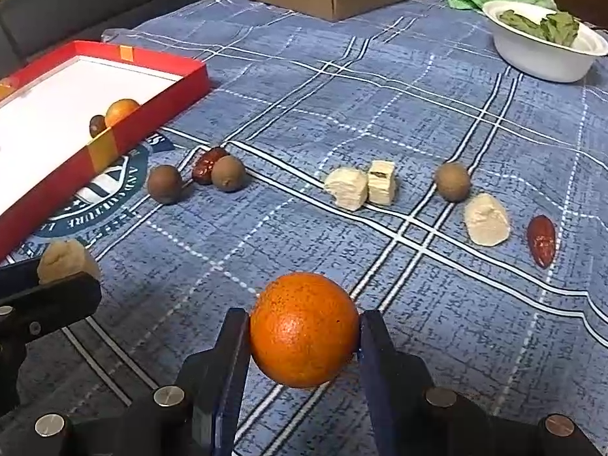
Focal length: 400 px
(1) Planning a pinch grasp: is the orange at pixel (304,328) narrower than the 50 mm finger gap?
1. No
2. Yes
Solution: 2
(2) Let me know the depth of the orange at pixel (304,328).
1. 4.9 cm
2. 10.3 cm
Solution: 2
